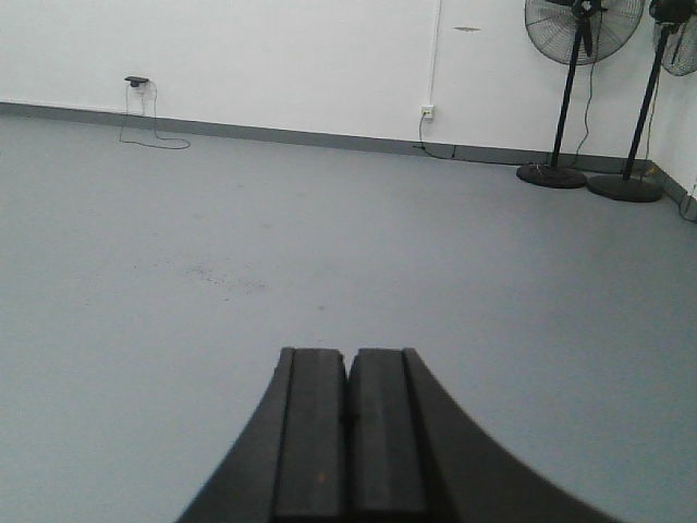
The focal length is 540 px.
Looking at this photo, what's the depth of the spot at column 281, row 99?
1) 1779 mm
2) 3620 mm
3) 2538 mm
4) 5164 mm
2

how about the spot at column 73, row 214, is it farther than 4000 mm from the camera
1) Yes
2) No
2

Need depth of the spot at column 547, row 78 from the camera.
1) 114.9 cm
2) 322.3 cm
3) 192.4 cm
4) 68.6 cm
2

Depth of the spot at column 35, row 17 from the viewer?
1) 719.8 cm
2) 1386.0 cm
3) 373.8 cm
3

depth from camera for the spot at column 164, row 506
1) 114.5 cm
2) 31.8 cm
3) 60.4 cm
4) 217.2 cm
1

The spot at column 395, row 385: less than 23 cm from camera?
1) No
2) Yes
2

